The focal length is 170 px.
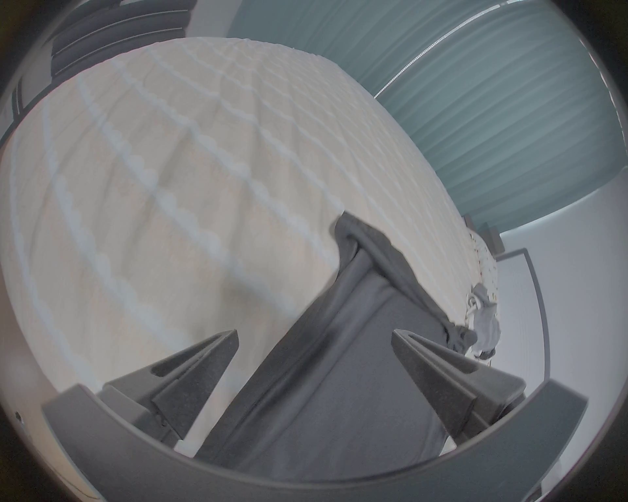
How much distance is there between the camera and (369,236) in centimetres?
21.5

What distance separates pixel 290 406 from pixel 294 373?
32 millimetres

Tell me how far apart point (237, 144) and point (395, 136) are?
72.4 centimetres

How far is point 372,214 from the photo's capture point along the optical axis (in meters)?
0.278

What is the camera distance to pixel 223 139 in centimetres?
16.3

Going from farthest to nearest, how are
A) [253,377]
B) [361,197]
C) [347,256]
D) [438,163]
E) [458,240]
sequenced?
[438,163], [458,240], [361,197], [347,256], [253,377]

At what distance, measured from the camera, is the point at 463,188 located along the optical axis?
3.740 ft

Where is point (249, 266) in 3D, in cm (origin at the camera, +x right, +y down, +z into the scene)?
(-5.6, 1.3, 14.5)

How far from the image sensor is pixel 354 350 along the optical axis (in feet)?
0.563

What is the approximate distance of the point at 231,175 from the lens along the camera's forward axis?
0.518 feet

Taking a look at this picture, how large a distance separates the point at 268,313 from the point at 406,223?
0.343 metres

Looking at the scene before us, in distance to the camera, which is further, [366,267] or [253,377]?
[366,267]

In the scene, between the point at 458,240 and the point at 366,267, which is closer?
the point at 366,267

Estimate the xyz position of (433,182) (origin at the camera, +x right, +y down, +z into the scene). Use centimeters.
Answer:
(63.4, -35.8, 74.0)

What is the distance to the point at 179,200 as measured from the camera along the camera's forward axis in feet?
0.406

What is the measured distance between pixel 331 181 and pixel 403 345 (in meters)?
0.229

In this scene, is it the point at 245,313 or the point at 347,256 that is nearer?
the point at 245,313

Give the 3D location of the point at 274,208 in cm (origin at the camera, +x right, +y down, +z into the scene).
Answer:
(-4.1, -4.6, 17.6)

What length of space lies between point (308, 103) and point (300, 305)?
1.296ft

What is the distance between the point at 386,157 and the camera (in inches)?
16.79

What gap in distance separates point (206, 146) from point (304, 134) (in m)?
0.160

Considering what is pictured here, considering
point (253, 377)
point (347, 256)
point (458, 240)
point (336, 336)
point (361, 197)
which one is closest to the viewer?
point (253, 377)

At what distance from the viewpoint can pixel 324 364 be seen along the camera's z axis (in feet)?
0.484
